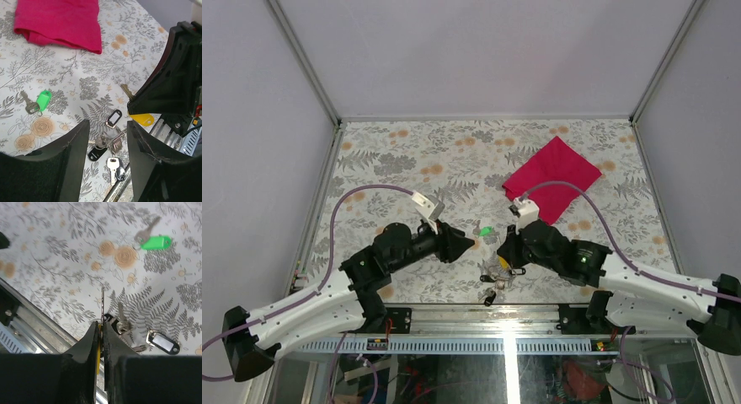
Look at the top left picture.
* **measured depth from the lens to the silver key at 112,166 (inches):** 13.2
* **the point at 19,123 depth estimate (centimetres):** 30.9
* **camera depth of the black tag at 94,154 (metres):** 0.333
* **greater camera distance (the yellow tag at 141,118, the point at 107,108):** point at 107,108
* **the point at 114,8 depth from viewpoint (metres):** 0.573
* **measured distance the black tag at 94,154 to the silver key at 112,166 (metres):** 0.045
